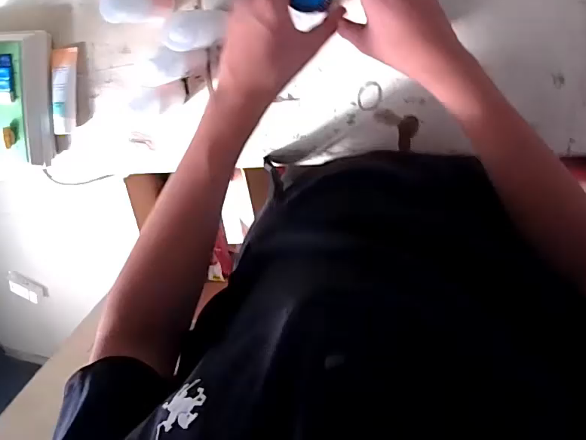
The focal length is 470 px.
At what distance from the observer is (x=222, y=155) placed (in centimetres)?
37.2

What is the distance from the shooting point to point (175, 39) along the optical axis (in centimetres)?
44.3

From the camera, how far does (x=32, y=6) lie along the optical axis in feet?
1.855

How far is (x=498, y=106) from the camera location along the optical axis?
34.8 centimetres

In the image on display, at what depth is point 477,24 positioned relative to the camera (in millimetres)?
467

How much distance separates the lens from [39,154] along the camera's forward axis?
0.629 meters

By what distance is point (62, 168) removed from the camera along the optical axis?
102.2cm

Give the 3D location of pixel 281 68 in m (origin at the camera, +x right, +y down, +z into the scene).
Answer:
(-0.010, -0.128, 0.377)

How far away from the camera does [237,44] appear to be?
14.44 inches

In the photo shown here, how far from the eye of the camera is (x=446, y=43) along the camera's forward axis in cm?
35.9

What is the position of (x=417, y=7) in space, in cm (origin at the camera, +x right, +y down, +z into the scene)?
(10.9, -18.3, 36.3)

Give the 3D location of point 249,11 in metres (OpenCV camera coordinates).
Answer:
(-0.036, -0.175, 0.361)
